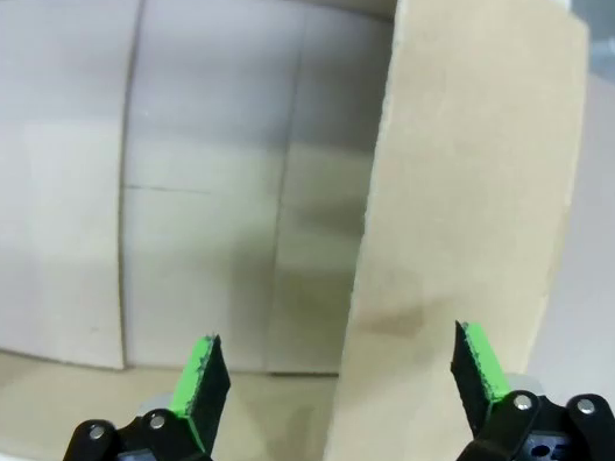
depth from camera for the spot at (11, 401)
Approx. 8.0 in.
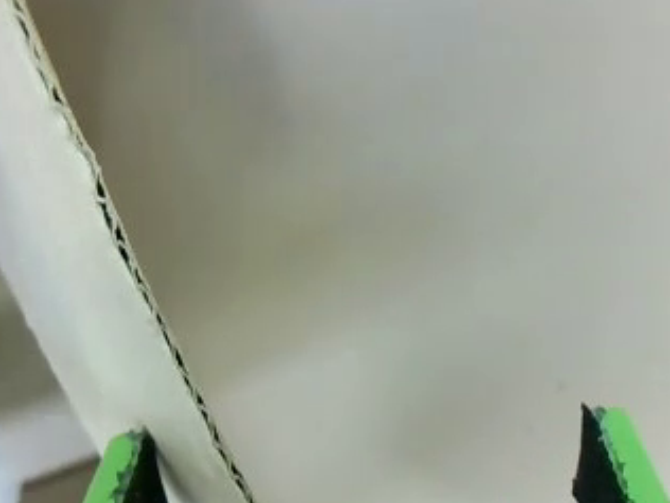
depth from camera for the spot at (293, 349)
Approx. 12.9 in.
